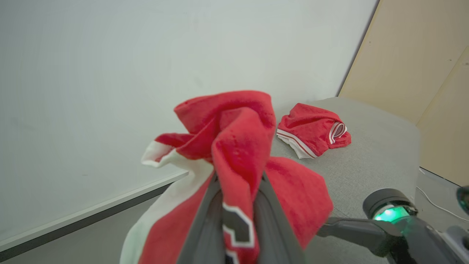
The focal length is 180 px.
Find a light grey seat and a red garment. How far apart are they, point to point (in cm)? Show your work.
Light grey seat: at (368, 166), depth ≈ 45.2 cm
Red garment: at (311, 129), depth ≈ 44.4 cm
Gap in the image plane ≈ 18.0 cm
Depth gap = 45.2 - 44.4 = 0.8 cm
Straight-line distance = √(gap in the image plane² + depth gap²) = √(18.0² + 0.8²) = 18.0 cm
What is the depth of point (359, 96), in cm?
130.4
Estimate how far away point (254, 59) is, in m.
0.69
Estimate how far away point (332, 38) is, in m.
1.01
